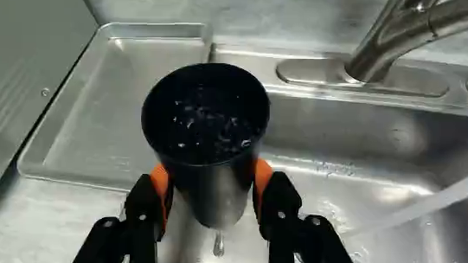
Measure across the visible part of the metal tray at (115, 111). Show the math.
Real size ≈ 32.2 cm
Endpoints: (74, 181), (168, 23)
Size in pixels = √((168 − 74)² + (181 − 23)²) = 184 px
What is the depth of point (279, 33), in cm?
38.7
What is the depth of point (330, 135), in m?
0.40
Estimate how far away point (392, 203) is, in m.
0.43
